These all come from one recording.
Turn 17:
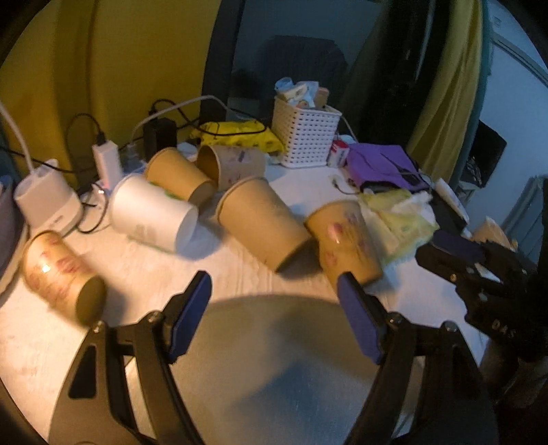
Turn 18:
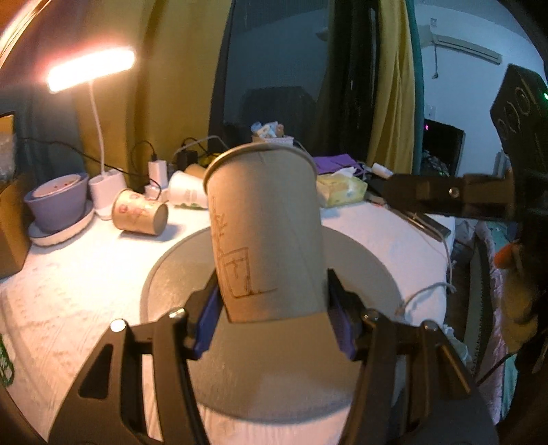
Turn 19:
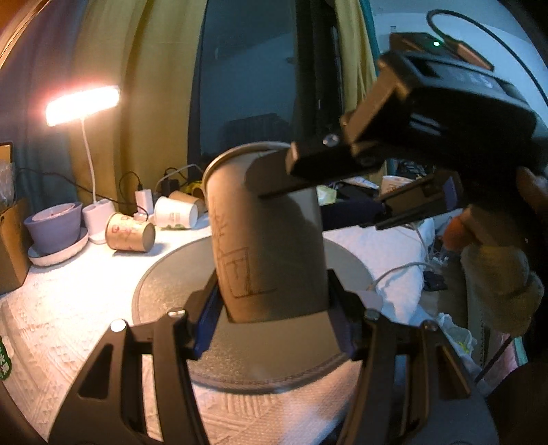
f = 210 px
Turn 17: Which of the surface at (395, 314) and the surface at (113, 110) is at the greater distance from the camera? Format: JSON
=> {"result": "surface at (113, 110)"}
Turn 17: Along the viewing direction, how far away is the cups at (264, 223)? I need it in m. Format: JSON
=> {"result_m": 0.191}
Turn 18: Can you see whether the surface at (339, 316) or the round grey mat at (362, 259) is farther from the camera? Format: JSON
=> {"result": "round grey mat at (362, 259)"}
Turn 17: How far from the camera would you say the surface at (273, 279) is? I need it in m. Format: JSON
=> {"result_m": 0.209}
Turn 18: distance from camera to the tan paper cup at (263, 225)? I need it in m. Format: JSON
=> {"result_m": 0.092}
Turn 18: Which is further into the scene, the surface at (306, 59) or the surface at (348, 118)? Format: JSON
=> {"result": "surface at (348, 118)"}
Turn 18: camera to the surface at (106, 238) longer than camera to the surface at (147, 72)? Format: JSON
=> {"result": false}
